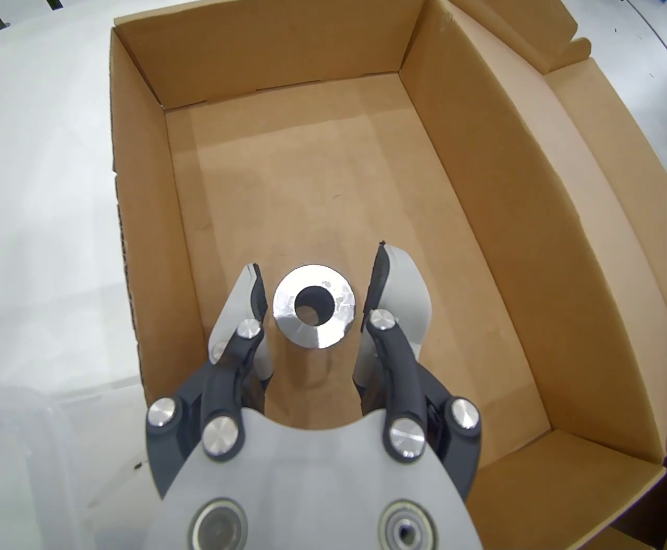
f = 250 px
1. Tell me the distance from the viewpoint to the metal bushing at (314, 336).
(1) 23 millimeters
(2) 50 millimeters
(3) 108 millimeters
(3) 108 millimeters
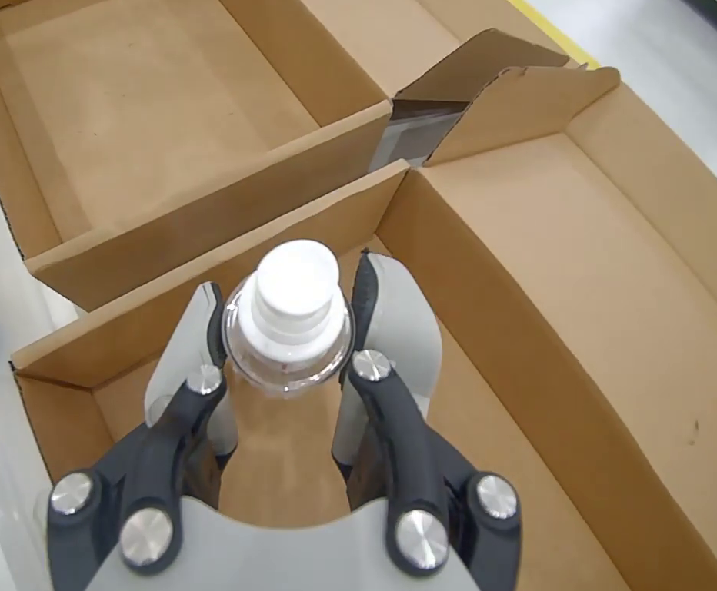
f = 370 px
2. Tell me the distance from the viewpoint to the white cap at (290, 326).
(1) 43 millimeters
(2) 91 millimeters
(2) 91 millimeters
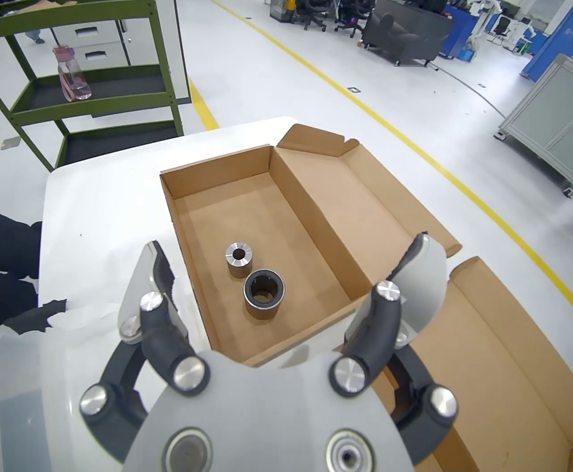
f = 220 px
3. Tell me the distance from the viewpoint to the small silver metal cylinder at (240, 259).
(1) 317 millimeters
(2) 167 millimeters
(1) 317 millimeters
